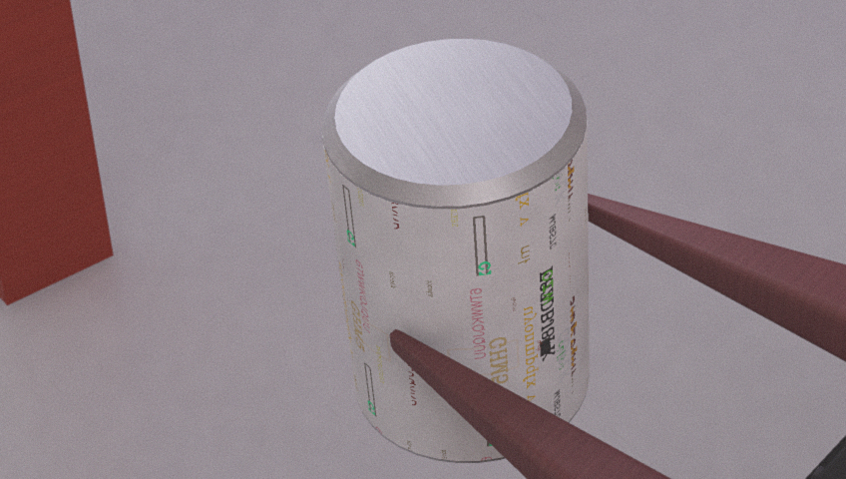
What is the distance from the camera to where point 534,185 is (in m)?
0.501

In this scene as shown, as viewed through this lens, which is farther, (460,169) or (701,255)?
(701,255)

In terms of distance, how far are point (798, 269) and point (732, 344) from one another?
182.5 centimetres

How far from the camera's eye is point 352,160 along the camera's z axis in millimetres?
509

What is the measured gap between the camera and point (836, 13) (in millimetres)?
2873

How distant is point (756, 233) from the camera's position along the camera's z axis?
249.0 cm

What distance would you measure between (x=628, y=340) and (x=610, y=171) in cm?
33.7

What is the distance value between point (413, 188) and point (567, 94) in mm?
56

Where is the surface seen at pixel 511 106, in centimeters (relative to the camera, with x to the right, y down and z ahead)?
(2.4, -3.7, 52.1)

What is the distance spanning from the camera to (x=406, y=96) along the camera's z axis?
0.527 m

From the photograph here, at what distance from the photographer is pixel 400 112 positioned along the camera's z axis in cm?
52.2

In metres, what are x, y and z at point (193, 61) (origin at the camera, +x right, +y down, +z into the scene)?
(-0.344, -0.267, 2.811)

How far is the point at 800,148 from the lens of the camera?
262.5cm

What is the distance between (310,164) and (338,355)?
38.5cm

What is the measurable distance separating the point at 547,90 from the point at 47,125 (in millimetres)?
1836

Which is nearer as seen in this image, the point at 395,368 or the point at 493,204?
the point at 493,204

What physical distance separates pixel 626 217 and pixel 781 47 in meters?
2.316

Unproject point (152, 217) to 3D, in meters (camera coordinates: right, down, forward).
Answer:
(-0.366, -0.030, 2.539)

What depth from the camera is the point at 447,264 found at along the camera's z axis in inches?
20.11

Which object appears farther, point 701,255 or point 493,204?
point 701,255

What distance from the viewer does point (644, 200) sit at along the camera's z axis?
2546 millimetres
